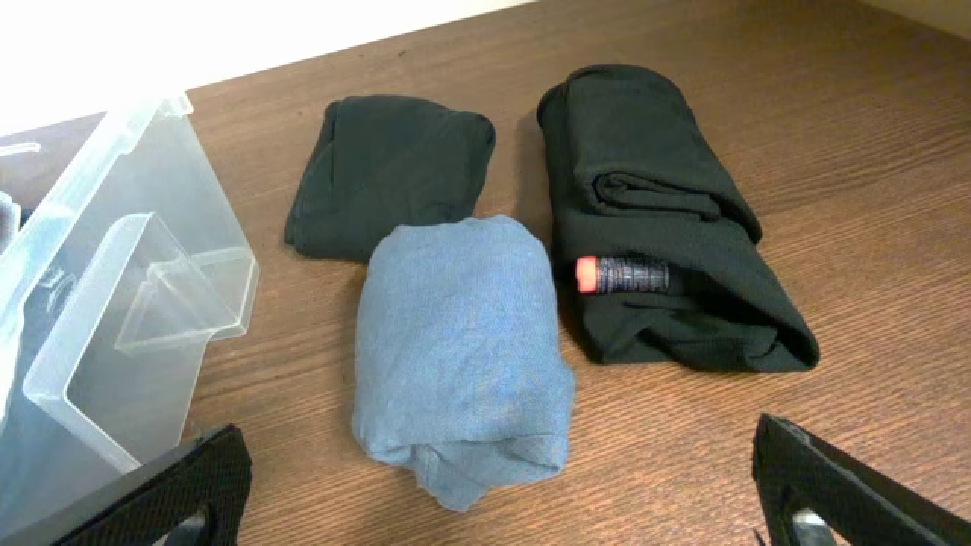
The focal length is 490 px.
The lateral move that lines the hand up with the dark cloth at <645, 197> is 9 centimetres right.
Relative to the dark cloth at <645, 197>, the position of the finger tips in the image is lower.
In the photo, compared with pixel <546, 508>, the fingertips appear higher.
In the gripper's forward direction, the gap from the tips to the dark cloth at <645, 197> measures 18 centimetres.
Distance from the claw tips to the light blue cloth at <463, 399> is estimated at 9 centimetres.
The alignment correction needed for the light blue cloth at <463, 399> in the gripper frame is 1 centimetre left and 5 centimetres down.
